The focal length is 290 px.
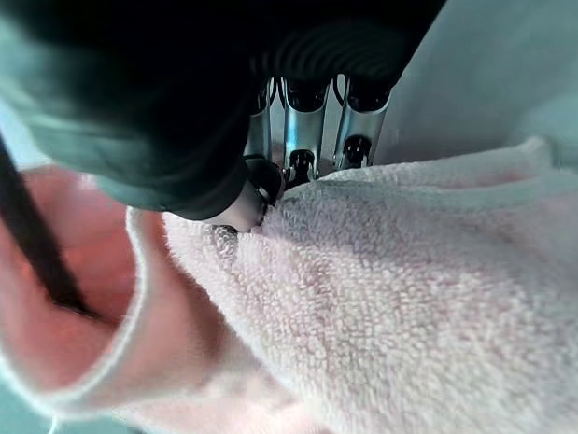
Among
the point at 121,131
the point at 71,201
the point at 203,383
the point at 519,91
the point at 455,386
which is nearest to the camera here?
the point at 121,131

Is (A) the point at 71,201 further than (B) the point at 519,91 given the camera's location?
No

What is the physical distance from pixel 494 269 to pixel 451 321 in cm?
2.9

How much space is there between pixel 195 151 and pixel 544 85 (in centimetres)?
21.5

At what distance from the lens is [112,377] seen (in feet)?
0.337

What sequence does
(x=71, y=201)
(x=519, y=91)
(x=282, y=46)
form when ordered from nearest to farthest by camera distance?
1. (x=282, y=46)
2. (x=71, y=201)
3. (x=519, y=91)

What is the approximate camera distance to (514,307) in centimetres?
10.0

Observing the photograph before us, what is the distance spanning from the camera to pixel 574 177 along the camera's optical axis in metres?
0.160

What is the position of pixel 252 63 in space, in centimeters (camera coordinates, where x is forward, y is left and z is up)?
(6.9, 0.8, 3.5)

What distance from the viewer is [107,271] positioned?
0.159 metres

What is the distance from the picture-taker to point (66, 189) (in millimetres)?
147

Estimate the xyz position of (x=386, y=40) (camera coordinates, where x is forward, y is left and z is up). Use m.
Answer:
(0.079, -0.025, 0.045)

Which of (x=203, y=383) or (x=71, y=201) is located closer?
(x=203, y=383)

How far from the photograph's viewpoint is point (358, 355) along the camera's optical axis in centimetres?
9.7

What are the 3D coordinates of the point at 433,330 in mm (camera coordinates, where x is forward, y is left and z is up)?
(100, -49, -39)

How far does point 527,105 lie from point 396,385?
0.188m

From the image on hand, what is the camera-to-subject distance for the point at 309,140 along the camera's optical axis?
0.135 meters

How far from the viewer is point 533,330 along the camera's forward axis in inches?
3.74

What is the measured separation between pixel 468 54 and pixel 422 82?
0.084ft

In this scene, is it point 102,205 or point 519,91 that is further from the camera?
point 519,91

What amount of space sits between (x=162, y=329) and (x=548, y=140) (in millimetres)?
250

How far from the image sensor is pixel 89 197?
148 millimetres
